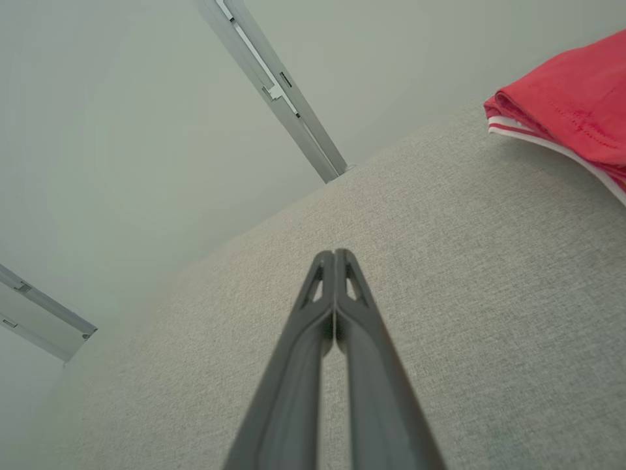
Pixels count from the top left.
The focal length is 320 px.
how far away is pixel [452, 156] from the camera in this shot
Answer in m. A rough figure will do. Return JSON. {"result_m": 0.32}
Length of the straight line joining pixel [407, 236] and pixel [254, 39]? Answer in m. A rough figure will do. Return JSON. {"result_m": 0.59}
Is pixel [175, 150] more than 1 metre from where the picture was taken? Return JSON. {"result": false}
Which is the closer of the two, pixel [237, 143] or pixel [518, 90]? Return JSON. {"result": "pixel [518, 90]"}
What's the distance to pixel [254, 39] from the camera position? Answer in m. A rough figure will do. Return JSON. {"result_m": 0.65}
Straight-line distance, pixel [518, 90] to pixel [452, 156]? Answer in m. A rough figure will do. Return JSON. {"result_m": 0.11}
